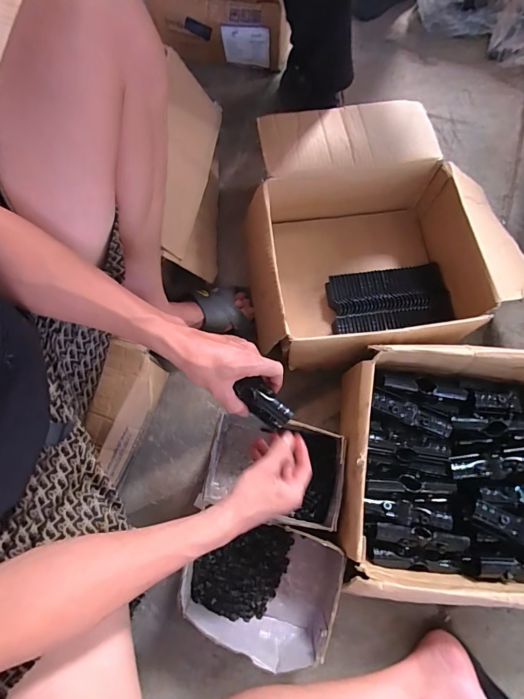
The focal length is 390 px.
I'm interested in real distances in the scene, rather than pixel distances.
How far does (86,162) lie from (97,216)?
52mm

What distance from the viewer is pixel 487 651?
0.563 meters

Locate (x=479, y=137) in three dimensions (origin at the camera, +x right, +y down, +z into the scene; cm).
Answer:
(46.9, -45.6, 83.7)

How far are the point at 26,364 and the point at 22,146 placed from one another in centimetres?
21.5

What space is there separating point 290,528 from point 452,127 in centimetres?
86.8

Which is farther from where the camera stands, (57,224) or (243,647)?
(243,647)

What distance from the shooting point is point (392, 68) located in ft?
2.870

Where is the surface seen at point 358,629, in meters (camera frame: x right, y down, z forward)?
(0.145, 0.421, 0.584)

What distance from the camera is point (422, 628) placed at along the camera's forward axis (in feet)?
1.902

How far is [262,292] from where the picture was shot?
62.6 cm

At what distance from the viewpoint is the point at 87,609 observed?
34.8cm

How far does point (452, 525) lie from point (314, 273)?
46.2cm

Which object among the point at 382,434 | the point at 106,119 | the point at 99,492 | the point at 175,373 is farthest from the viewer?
the point at 175,373

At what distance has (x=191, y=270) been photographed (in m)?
0.668

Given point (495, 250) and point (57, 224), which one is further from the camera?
point (495, 250)

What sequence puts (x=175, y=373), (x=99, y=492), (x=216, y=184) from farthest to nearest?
(x=216, y=184)
(x=175, y=373)
(x=99, y=492)

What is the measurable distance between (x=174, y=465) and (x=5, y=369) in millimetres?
368

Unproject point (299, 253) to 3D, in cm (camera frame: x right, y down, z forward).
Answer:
(7.0, -18.0, 73.3)

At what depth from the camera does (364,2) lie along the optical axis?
921 mm

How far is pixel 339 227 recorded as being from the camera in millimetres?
756

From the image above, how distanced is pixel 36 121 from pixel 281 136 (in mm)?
405

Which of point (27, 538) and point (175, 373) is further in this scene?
point (175, 373)

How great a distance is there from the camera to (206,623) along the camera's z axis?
0.517 meters
